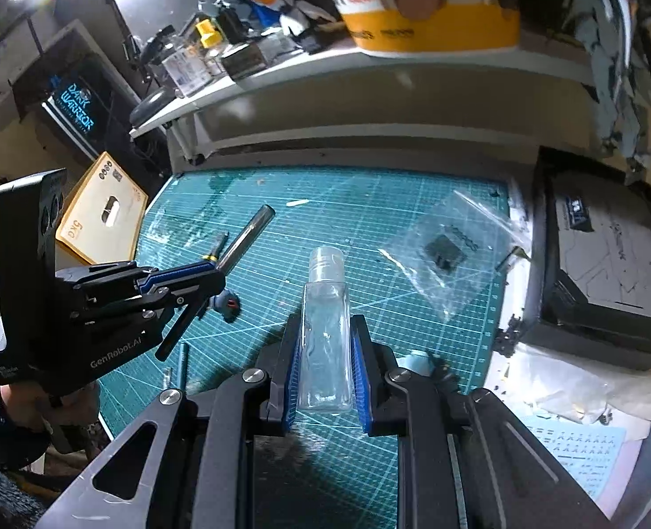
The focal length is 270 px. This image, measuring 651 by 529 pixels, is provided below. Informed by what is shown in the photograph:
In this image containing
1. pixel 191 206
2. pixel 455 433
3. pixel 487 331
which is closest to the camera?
pixel 455 433

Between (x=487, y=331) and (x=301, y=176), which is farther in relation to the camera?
(x=301, y=176)

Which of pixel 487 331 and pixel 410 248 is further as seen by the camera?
pixel 410 248

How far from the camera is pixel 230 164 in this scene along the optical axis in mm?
414

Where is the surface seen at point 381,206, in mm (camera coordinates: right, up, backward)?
(54, 56, -256)

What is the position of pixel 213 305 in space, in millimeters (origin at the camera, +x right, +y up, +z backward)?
(-105, -39, -241)

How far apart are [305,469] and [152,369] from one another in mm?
209

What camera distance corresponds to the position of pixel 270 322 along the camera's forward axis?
0.765ft

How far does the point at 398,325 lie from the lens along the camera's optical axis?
0.634ft

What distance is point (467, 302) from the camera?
182 mm

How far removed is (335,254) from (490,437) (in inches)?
4.02

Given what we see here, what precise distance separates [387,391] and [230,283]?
0.758 feet

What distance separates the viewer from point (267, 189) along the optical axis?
336 mm

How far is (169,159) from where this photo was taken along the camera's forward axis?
551 mm

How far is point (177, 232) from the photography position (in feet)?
1.21

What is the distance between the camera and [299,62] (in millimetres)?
184

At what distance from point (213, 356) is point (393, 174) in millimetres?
258

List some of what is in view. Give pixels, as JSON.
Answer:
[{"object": "black box", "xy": [602, 271]}, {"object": "clear plastic bottle", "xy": [325, 320]}, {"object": "clear bag", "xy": [451, 253]}]
